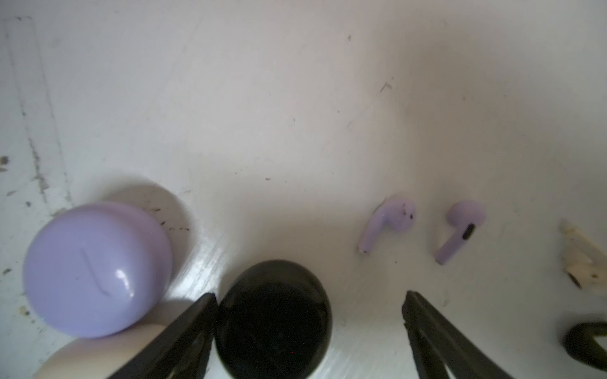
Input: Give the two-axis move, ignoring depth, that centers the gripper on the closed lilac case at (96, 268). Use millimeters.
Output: Left by 77 mm, up by 27 mm.
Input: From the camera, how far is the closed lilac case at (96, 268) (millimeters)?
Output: 78 mm.
